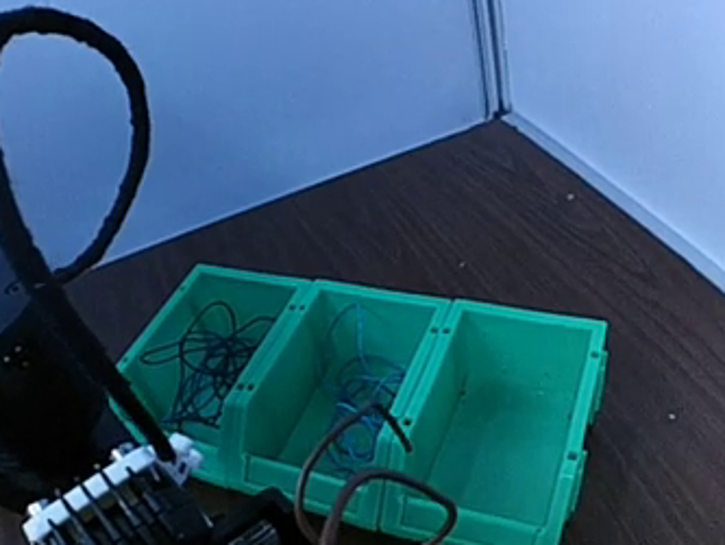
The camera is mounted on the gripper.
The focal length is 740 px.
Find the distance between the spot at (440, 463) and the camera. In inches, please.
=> about 21.5 in
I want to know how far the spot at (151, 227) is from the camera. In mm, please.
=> about 897 mm
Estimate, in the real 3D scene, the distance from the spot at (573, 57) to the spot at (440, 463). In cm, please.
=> about 48.6 cm
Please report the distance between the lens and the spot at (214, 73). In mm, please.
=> about 825 mm
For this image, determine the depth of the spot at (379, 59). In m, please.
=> about 0.900 m
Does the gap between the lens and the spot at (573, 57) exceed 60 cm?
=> yes
